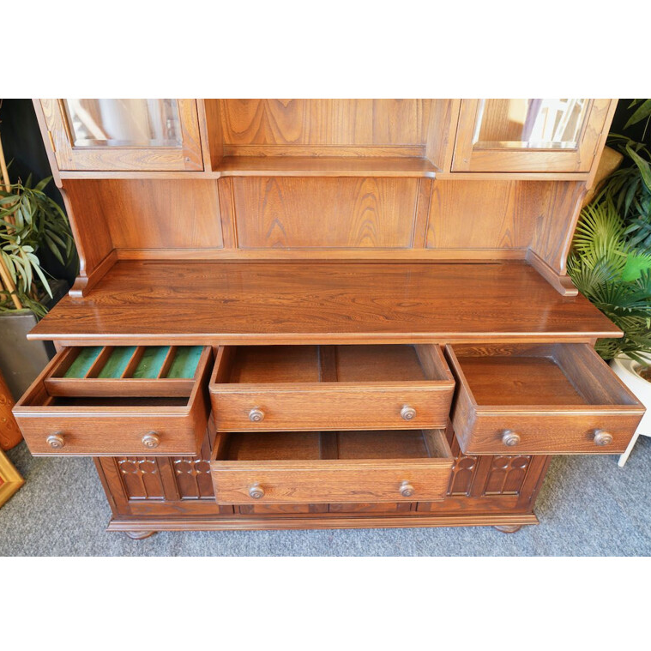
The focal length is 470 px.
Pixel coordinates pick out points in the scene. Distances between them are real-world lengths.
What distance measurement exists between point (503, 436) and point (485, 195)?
30.2 inches

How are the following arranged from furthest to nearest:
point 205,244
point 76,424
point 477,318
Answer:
point 205,244, point 477,318, point 76,424

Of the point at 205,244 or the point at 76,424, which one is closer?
the point at 76,424

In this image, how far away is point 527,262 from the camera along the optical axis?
157 centimetres

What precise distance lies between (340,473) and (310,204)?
2.69 feet

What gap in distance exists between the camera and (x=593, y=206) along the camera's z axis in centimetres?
173

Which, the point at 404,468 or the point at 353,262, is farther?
the point at 353,262

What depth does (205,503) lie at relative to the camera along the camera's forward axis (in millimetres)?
1451

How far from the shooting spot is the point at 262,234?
1529 millimetres

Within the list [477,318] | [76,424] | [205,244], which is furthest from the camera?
[205,244]

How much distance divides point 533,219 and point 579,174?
27cm

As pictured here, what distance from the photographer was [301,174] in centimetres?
126

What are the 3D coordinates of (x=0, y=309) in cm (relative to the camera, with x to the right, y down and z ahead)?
(-118, -6, 170)

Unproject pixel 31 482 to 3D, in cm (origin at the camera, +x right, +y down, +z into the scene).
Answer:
(-106, 57, 169)

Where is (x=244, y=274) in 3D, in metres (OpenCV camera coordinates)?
(-0.25, -0.16, 1.48)

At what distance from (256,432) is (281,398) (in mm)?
288

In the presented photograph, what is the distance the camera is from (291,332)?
3.89ft

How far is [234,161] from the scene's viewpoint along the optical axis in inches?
53.4

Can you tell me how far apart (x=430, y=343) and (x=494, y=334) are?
160 millimetres

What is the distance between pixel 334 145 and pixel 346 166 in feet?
0.43

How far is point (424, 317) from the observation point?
1.26 meters

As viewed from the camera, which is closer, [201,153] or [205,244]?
[201,153]

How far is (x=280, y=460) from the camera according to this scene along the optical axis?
1237 millimetres
